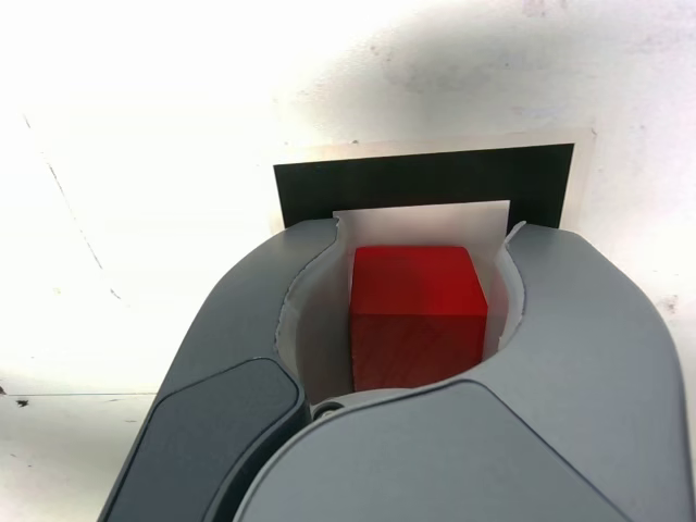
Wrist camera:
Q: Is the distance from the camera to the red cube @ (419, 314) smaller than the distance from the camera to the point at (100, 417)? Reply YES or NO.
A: YES.
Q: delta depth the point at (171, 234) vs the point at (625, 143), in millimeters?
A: 27 millimeters.
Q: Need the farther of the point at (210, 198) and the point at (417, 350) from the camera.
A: The point at (210, 198).
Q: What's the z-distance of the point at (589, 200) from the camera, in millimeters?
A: 143 millimeters.
